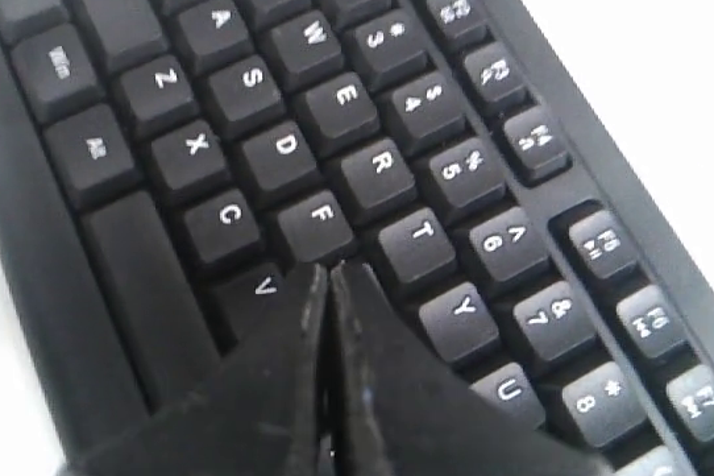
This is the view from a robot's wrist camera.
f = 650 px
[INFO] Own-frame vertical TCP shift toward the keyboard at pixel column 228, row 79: up
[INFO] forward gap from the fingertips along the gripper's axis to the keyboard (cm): 6
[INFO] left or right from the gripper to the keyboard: left
